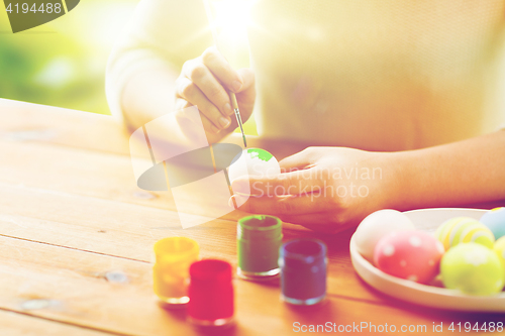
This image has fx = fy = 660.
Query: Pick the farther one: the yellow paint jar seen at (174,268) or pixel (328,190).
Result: Pixel (328,190)
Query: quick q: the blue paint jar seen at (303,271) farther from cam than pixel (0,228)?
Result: No
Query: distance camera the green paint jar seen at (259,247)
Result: Roughly 55.0 centimetres
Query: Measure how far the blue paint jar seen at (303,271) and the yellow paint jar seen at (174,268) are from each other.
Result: Roughly 10.0 centimetres
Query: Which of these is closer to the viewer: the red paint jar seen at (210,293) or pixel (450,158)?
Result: The red paint jar seen at (210,293)
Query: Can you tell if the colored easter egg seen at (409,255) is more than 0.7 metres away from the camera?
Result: No
